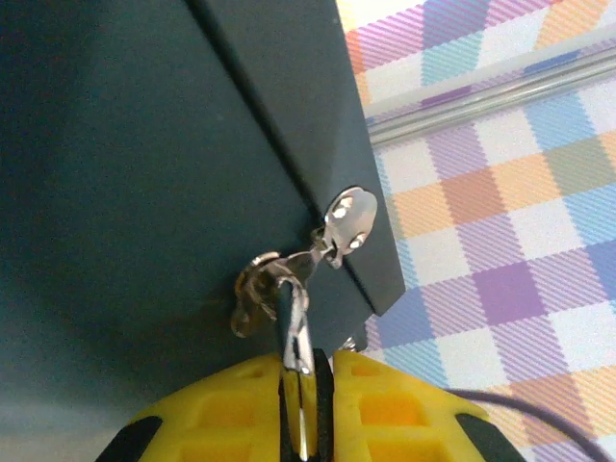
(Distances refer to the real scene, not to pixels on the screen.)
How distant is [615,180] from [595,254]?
0.427ft

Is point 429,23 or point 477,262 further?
point 477,262

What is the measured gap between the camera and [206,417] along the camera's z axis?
2.75 inches

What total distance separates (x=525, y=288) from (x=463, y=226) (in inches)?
5.41

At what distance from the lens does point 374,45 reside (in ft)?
1.72

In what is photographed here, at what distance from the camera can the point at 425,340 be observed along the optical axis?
625 millimetres

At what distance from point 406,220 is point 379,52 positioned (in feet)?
0.95

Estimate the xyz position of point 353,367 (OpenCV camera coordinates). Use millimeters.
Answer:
(11, 29, 81)

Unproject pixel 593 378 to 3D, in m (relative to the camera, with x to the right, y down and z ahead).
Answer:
(0.429, 0.216, 0.552)

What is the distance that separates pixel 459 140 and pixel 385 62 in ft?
0.75

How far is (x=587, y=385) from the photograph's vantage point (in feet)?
1.81

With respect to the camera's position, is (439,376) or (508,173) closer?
(439,376)

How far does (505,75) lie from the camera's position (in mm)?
650

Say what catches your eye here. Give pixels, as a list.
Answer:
- padlock (295, 351)

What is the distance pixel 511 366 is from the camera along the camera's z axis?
583 millimetres

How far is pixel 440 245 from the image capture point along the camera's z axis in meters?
0.66

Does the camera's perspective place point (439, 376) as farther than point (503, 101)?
No

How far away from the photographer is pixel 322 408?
68 millimetres
